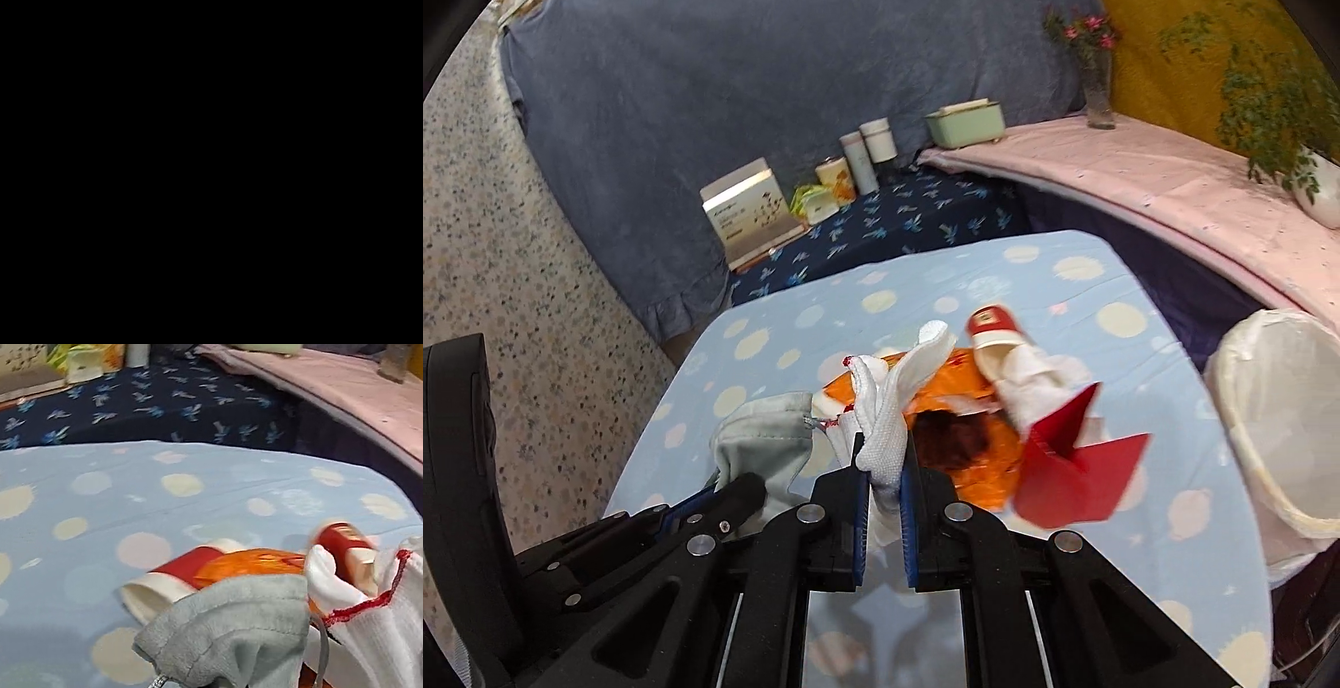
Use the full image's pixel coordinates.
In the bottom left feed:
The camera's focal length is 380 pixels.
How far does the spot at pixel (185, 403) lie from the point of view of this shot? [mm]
Close to 736 mm.
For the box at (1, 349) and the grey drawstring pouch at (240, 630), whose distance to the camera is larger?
The box is deeper.
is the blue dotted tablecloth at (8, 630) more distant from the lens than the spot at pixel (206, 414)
no
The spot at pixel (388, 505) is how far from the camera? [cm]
45.6 cm, roughly.
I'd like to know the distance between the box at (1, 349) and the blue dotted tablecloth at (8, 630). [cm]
The distance is about 74.5 cm.
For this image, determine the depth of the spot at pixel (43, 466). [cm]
It's about 43.9 cm away.
